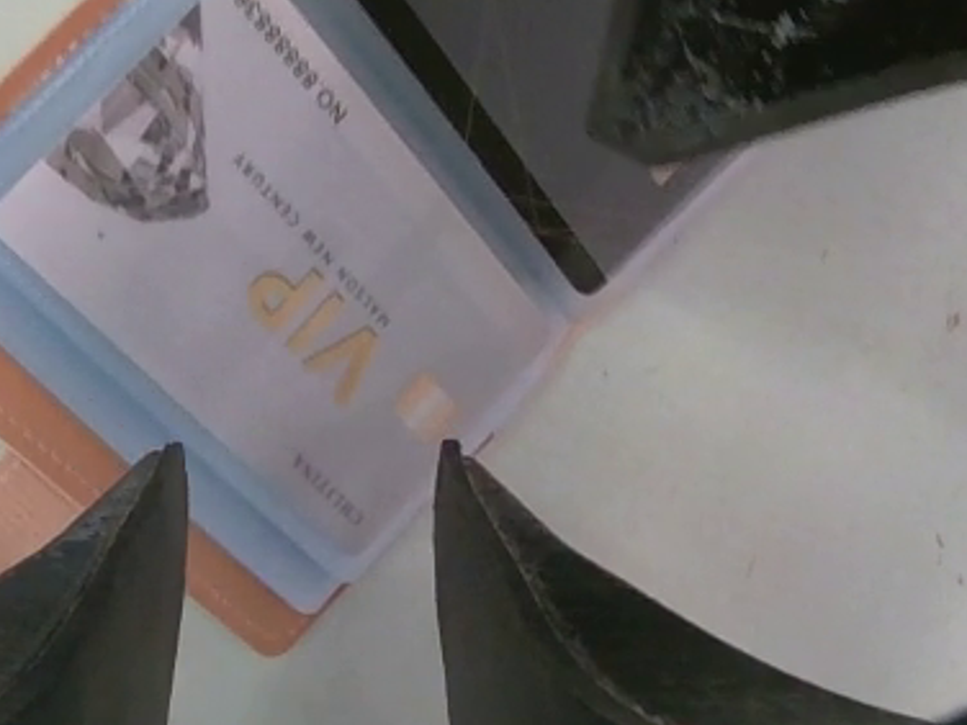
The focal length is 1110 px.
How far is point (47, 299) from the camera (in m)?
0.16
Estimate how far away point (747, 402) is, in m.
0.23
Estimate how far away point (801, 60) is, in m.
0.12
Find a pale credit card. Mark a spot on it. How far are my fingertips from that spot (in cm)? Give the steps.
Where the fingertips would meet: at (306, 473), depth: about 14.9 cm
Pale credit card: at (237, 224), depth: about 16.8 cm
Forward = object depth - fingertip depth = 16.8 - 14.9 = 1.9 cm
Right of the fingertips: about -1.1 cm
Down from the fingertips: about -3.5 cm
Distance = sqrt(forward^2 + right^2 + down^2) = sqrt(1.9^2 + (-1.1)^2 + (-3.5)^2) = 4.1 cm
